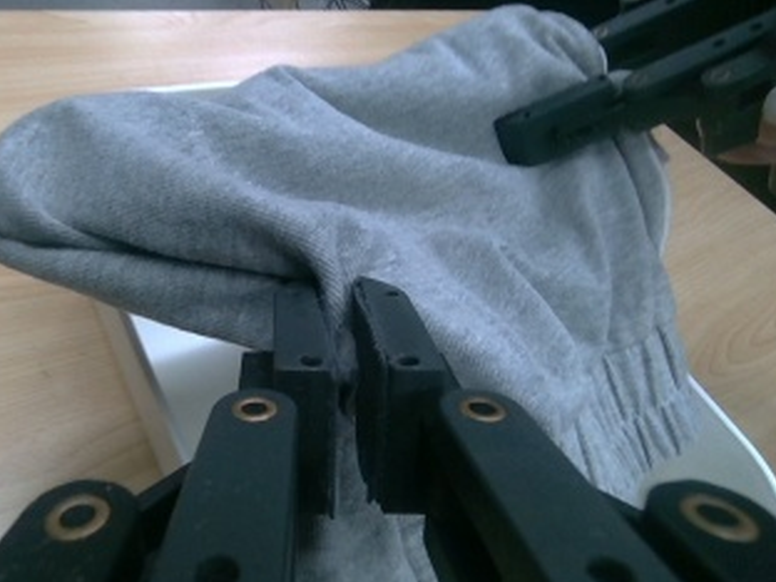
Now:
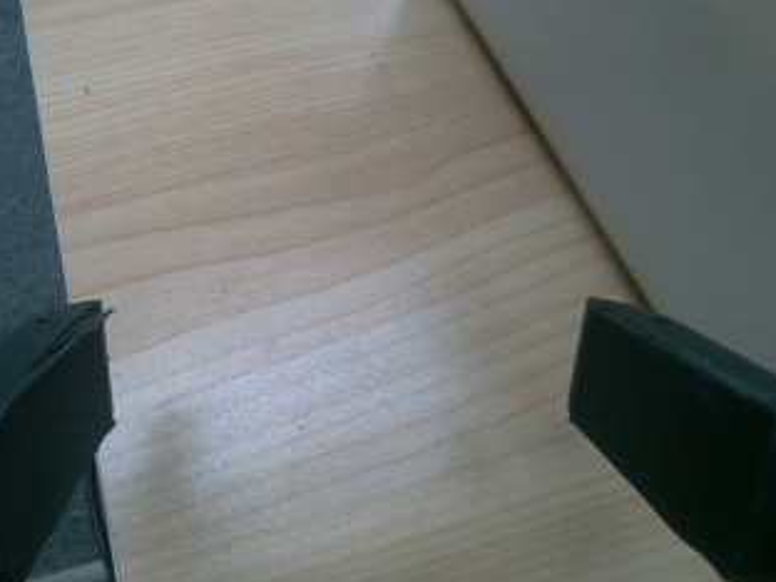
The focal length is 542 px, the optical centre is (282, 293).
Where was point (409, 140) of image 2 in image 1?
[57, 433]
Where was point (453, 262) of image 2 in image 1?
hidden
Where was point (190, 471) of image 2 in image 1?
out of view
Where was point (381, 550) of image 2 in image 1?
out of view
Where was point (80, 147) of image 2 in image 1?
out of view
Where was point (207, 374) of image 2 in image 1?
out of view
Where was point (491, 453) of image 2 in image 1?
out of view
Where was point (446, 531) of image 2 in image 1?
out of view
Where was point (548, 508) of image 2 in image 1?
out of view
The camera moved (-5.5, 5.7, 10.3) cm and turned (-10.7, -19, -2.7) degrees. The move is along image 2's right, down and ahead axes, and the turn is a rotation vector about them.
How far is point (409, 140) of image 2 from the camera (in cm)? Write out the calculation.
Match in image 1: (57, 433)
Lens distortion: small
Corrected for the turn = (57, 433) rotated by (10.7, 19, 2.7) degrees = (249, 316)
Disparity in y = 316 − 140 = 176 px
Pixels from centre = 316 − 293 = 23 px
Depth = (focal length × move down − pixels from centre × move ahead) / disparity = (542 × 5.7 − 23 × 10.3) / 176 = (3089.4 − 236.9) / 176 = 2852.5 / 176 = 16.2 cm
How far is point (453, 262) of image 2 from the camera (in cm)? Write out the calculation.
Match in image 1: hidden, so can't triangulate
Estimated depth ≈ 14.4 cm
